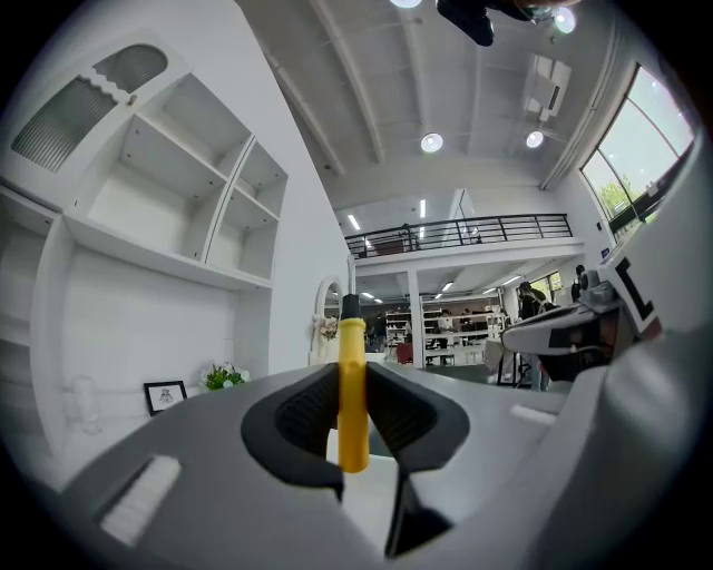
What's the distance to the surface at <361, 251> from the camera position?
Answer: ~4.89 meters
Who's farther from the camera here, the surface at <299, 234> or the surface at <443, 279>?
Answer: the surface at <443, 279>
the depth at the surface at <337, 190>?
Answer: ~5.25 meters
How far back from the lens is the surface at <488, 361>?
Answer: ~2.01 meters
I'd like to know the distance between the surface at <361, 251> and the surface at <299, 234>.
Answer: ~3.75 meters
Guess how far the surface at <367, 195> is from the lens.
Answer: ~4.99 meters
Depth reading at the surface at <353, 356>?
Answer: ~0.10 meters
